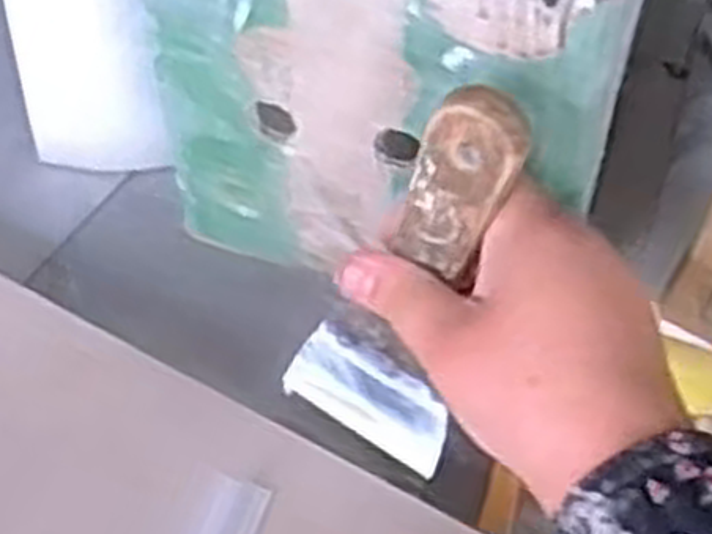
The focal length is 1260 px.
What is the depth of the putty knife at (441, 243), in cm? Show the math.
Edge pixels: (523, 115), (346, 428)
Physical span across the line of sight ≈ 12.8 cm
Apparent span = √((523 − 346)² + (428 − 115)²) = 360 px
Depth = focal length × physical span ÷ apparent span = 1260 × 12.8 ÷ 360 = 44.8 cm
